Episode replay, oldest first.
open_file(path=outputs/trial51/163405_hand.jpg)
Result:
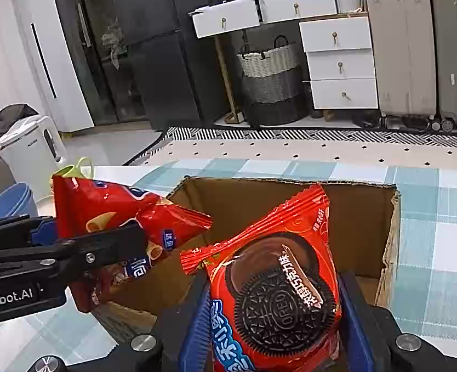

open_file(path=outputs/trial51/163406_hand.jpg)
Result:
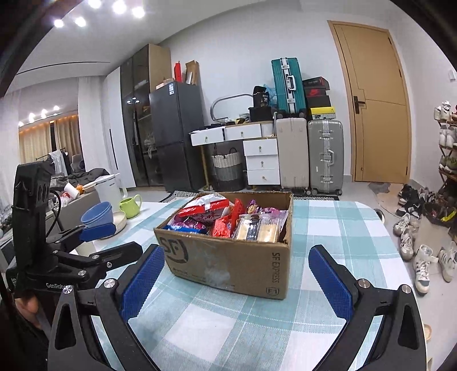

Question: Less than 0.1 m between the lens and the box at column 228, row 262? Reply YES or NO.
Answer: NO.

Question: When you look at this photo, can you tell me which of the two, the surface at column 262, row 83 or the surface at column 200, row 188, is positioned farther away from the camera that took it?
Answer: The surface at column 200, row 188.

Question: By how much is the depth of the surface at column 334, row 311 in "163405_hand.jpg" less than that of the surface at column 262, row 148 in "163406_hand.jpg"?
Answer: 2.035 m.

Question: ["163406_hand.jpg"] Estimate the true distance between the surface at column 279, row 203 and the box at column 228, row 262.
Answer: 0.191 m.

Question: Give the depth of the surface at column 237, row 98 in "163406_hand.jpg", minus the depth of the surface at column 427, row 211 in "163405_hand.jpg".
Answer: 2.178 m.

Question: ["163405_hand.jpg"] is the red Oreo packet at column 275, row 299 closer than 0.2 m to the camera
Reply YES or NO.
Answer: YES.

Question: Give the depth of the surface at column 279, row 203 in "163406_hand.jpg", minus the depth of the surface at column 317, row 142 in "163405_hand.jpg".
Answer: -1.587 m.

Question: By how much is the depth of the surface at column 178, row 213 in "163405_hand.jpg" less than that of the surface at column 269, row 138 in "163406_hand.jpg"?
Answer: 1.858 m.

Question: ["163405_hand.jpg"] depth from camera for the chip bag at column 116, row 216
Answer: 0.186 m.

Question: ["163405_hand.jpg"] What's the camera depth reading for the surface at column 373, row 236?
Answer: 0.304 m.

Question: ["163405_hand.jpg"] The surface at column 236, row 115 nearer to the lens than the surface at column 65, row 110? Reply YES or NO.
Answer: YES.

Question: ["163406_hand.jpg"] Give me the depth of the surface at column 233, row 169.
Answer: 2.500 m.

